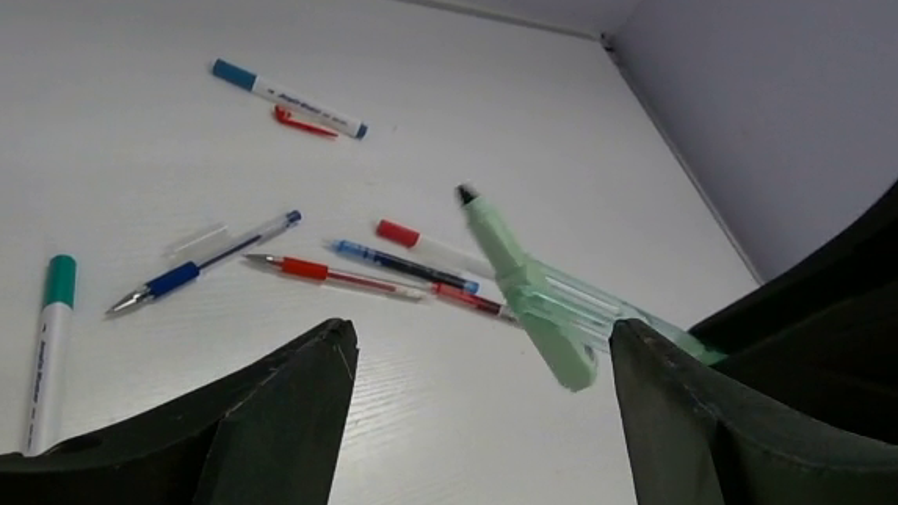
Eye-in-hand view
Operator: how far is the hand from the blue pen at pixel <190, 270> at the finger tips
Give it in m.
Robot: 0.275 m
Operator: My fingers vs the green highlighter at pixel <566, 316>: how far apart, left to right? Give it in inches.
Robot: 1.0 in right
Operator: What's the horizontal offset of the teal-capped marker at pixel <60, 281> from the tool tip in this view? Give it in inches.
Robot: 9.0 in left
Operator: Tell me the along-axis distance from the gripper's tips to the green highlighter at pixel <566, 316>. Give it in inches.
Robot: 1.1 in
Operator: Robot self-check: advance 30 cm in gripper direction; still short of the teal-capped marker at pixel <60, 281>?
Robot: no
